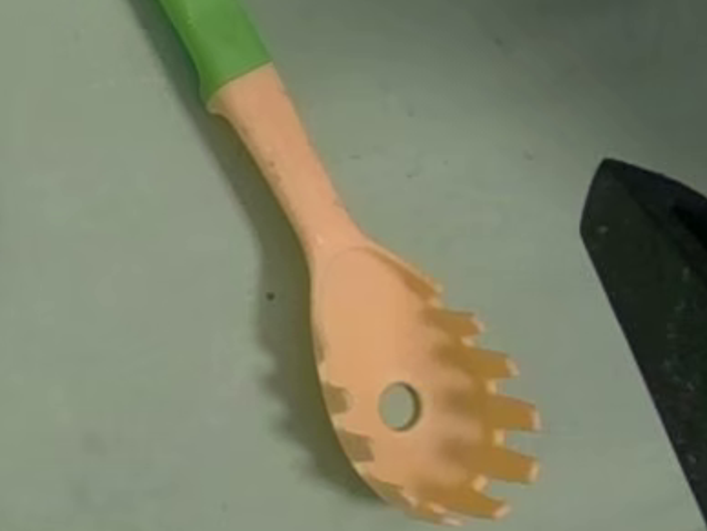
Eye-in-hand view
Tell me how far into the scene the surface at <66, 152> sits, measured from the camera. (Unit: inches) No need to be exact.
9 in
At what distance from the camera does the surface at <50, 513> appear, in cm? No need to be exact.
23 cm
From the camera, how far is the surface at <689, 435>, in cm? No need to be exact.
12 cm
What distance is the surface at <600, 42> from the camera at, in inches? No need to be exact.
11 in
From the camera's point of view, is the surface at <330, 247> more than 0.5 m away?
nope
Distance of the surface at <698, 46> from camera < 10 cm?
nope
